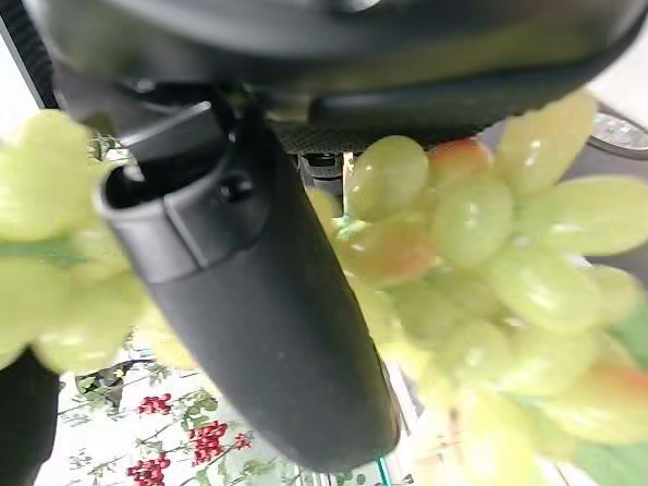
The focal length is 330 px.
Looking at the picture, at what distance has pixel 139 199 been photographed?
5.7 centimetres

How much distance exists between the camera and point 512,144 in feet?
0.27

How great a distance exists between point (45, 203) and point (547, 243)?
0.12 meters

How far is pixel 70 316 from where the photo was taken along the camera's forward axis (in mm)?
80

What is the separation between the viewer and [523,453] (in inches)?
3.52

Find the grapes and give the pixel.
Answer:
[496,259]

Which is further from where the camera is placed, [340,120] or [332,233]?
[332,233]

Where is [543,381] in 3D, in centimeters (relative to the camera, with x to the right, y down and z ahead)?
(5.6, 3.5, 8.1)

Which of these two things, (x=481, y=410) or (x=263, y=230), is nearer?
(x=263, y=230)

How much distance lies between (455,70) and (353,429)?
78 millimetres

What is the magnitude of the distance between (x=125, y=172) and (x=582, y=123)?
0.330ft

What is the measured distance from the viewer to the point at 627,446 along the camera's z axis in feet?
0.25

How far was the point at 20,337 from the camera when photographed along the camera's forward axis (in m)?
0.07

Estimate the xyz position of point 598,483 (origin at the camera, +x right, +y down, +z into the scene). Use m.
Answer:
(0.074, 0.065, 0.084)

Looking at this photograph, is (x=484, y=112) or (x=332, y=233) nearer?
(x=484, y=112)

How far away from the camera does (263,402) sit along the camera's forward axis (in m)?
0.07

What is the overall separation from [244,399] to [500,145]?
3.38 inches

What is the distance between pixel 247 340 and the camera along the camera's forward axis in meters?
0.06
